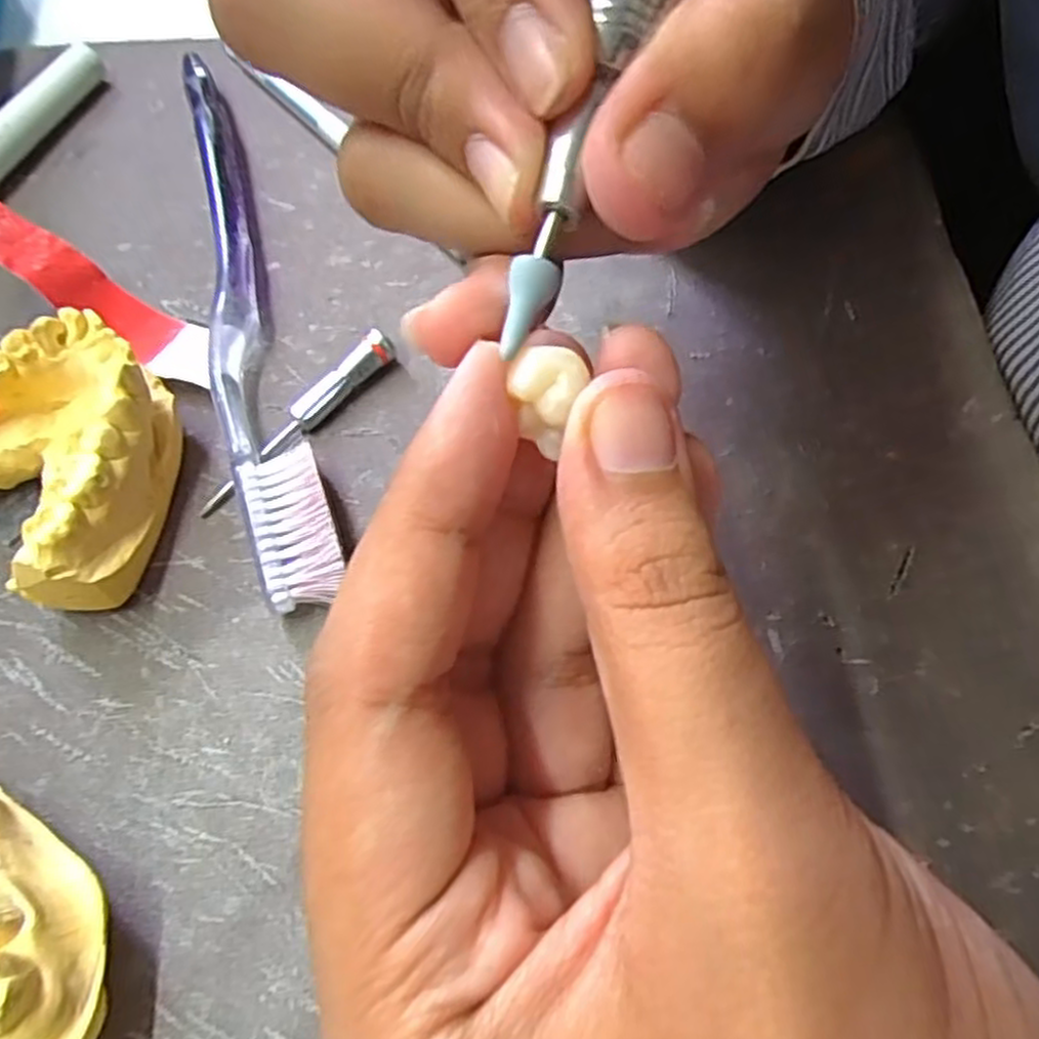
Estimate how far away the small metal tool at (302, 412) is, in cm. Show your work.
Edge pixels: (200, 516), (389, 340)
Actual span parallel to the image plane ≈ 6.1 cm
Span in the image = √((389 - 200)² + (516 - 340)²) = 258 px
Focal length ≈ 780 px
Distance from the camera = focal length × actual span / span in the image = 780 × 6.1 / 258 = 18.4 cm
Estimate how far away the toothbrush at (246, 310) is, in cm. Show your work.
Edge pixels: (185, 52), (320, 603)
Actual span parallel to the image plane ≈ 14.5 cm
Span in the image = √((320 - 185)² + (603 - 52)²) = 567 px
Distance from the camera = focal length × actual span / span in the image = 780 × 14.5 / 567 = 19.9 cm
